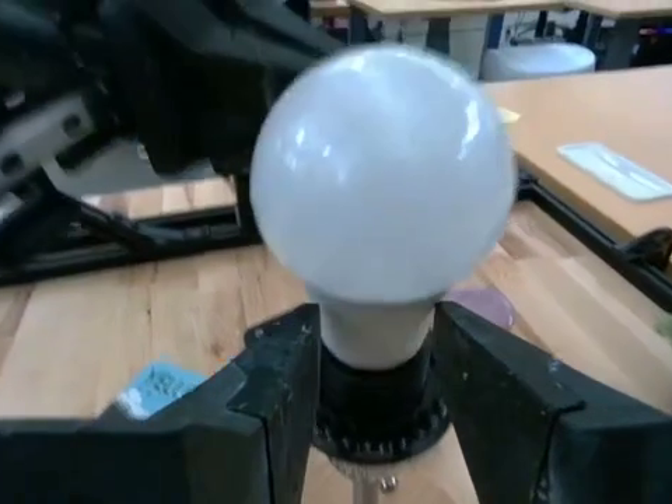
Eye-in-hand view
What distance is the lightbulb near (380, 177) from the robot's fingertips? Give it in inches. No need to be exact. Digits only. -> 2
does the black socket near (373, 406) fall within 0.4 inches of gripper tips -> no
